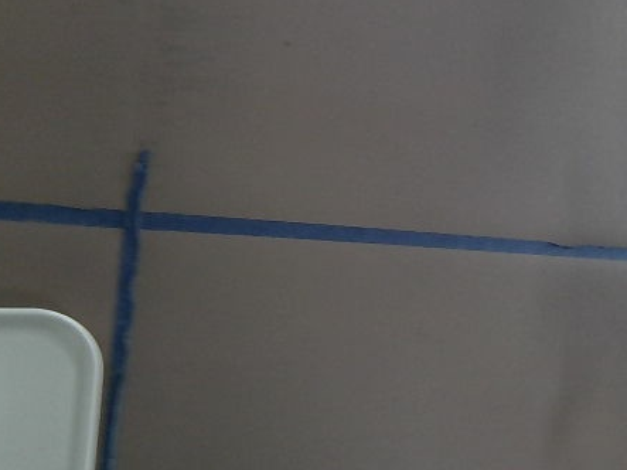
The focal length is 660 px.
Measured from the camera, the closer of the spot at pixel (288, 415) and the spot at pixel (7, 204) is the spot at pixel (7, 204).
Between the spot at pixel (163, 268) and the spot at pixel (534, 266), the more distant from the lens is the spot at pixel (534, 266).
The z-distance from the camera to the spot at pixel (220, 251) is 385 mm.
